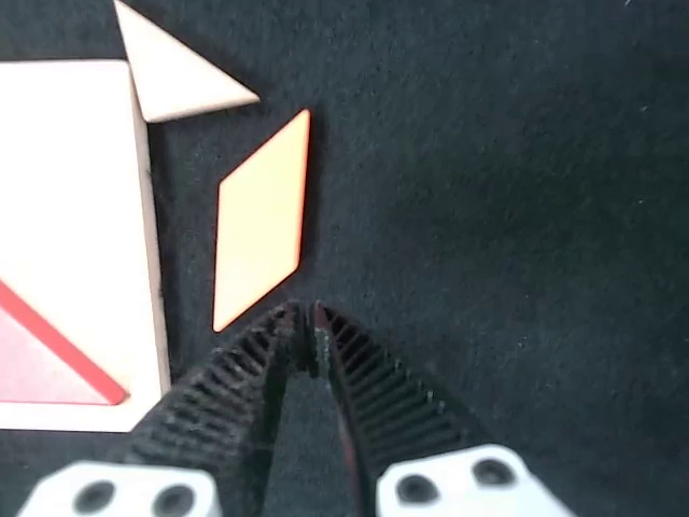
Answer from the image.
(1) Which is closer: point (96, 120), point (443, 464)? Use a full sentence.
Solution: Of point (96, 120) and point (443, 464), the lower depth value goes to point (443, 464).
(2) From the camera, how far is point (518, 375)? Use a full sentence.
Solution: Point (518, 375) is at a depth of 16.9 cm.
(3) distance point (360, 385) and point (570, 190)
Use a full sentence.
Solution: As the crow flies, point (360, 385) to point (570, 190) is 10.1 cm.
(4) Of point (570, 190) and point (359, 366), which one is farther from the camera? Use a full sentence.
Solution: Between point (359, 366) and point (570, 190), the greater distance from the camera belongs to point (570, 190).
(5) Next: point (446, 220) or point (360, 385), which is closer to the camera? Use a full sentence.
Solution: Between point (446, 220) and point (360, 385), the lens is nearest to point (360, 385).
(6) What's the as-the-crow-flies distance from point (443, 464) to point (96, 120)? Use a full sentence.
Solution: Measured point to point, point (443, 464) and point (96, 120) are 14.4 cm apart.
